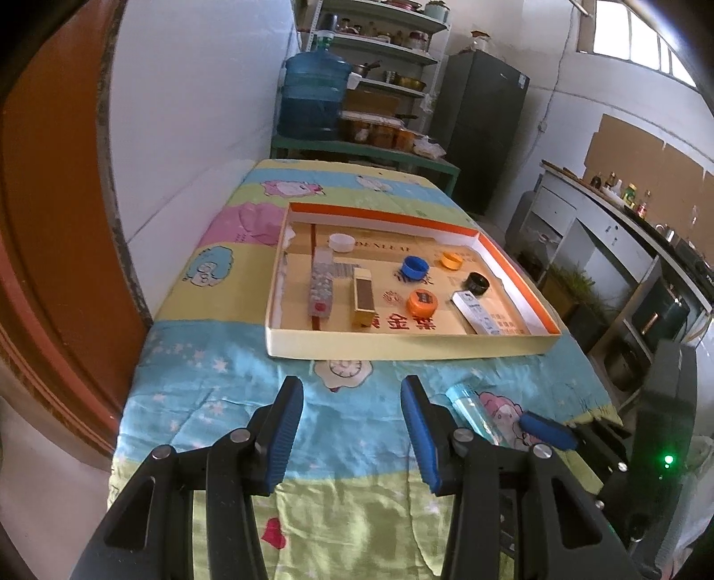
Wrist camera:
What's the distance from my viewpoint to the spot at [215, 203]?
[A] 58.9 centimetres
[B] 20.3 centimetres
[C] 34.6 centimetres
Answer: C
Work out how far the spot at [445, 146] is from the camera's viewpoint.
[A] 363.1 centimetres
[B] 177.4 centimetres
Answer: B
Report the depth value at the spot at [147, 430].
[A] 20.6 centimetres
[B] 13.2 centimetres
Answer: B
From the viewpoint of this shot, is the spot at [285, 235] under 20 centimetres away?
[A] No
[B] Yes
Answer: A
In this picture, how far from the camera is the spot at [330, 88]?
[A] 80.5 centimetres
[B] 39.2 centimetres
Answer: A
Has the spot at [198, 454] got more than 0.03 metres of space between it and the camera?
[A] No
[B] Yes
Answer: B
